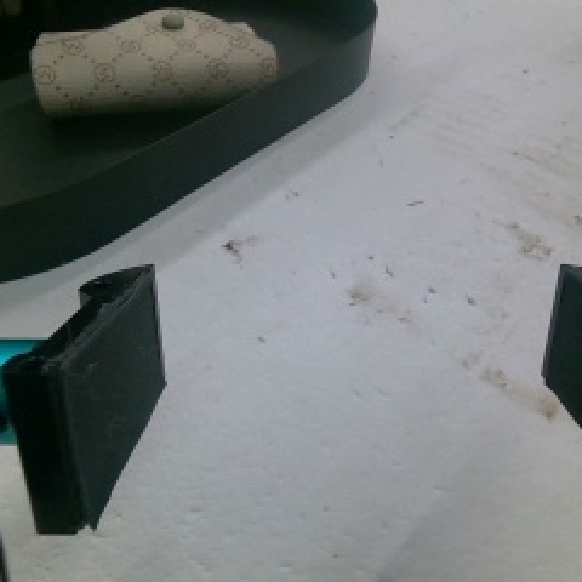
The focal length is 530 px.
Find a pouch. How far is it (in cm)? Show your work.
Pixel: (156, 66)
Edge pixels: (32, 68), (274, 52)
Apparent span = √((274 − 32)² + (68 − 52)²) = 243 px
Physical span ≈ 10.5 cm
Distance = focal length × physical span / apparent span = 530 × 10.5 / 243 = 22.9 cm
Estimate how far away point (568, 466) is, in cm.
14.6
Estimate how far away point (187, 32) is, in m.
0.242
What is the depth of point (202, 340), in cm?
16.7
